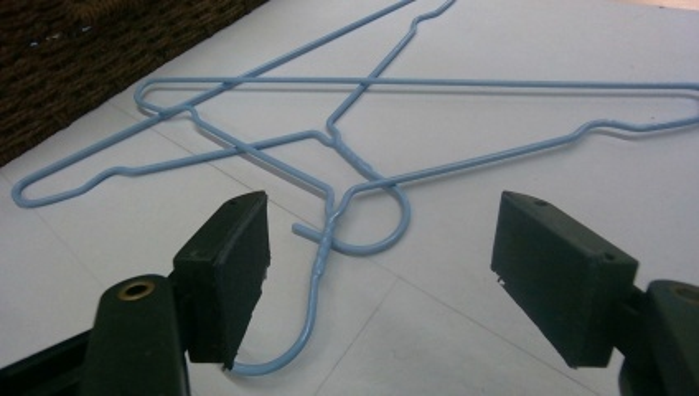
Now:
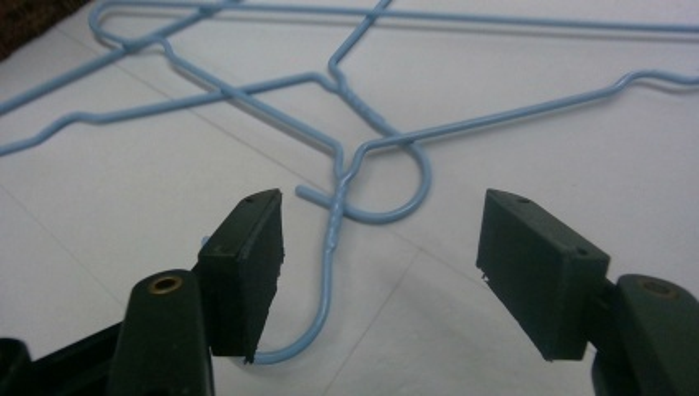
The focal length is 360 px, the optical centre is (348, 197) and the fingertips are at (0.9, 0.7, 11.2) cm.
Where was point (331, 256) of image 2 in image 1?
[318, 282]
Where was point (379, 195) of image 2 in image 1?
[364, 231]
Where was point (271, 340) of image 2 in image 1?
[256, 355]
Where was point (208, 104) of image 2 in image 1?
[224, 158]
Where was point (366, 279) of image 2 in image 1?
[349, 303]
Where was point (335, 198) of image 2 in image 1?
[324, 233]
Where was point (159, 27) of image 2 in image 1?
[189, 98]
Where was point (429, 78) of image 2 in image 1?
[412, 132]
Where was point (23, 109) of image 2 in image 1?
[74, 166]
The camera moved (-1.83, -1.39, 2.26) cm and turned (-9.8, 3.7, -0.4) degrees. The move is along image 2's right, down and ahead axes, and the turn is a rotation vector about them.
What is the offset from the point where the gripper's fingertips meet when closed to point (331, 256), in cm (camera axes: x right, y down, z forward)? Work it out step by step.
Same point in image 1: (318, 282)
Lens distortion: small
With the camera's turn undone = (318, 282) rotated by (9.8, -3.7, 0.4) degrees = (295, 219)
Parallax in y = 219 - 256 = -37 px
Pixels from centre = 219 - 197 = 22 px
Depth = (focal length * move down - pixels from centre * move ahead) / parallax = (360 * (-1.39) - 22 * 2.26) / (-37) = (-500.4 - 49.72) / (-37) = -550.12 / (-37) = 14.9 cm
Right of the camera = (x - centre x) * depth / focal length = (331 - 348) * 14.9 / 360 = -0.7 cm
Down from the camera = (y - centre y) * depth / focal length = (256 - 197) * 14.9 / 360 = 2.4 cm
Offset = (right, down, depth) - fingertips = (-0.7, 2.4, 14.9) - (0.9, 0.7, 11.2) = (-1.6, 1.7, 3.7) cm
Between the fingers? no
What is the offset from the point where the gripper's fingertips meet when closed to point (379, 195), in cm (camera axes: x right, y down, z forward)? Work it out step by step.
Same point in image 1: (364, 231)
Lens distortion: small
With the camera's turn undone = (364, 231) rotated by (9.8, -3.7, 0.4) degrees = (341, 169)
Parallax in x = 341 - 379 = -38 px
Pixels from centre = 341 - 348 = -7 px
Depth = (focal length * move right - pixels from centre * move ahead) / parallax = (360 * (-1.83) - (-7) * 2.26) / (-38) = (-658.8 - (-15.82)) / (-38) = -642.98 / (-38) = 16.9 cm
Right of the camera = (x - centre x) * depth / focal length = (379 - 348) * 16.9 / 360 = 1.5 cm
Down from the camera = (y - centre y) * depth / focal length = (195 - 197) * 16.9 / 360 = -0.1 cm
Offset = (right, down, depth) - fingertips = (1.5, -0.1, 16.9) - (0.9, 0.7, 11.2) = (0.6, -0.8, 5.7) cm
Between the fingers? no
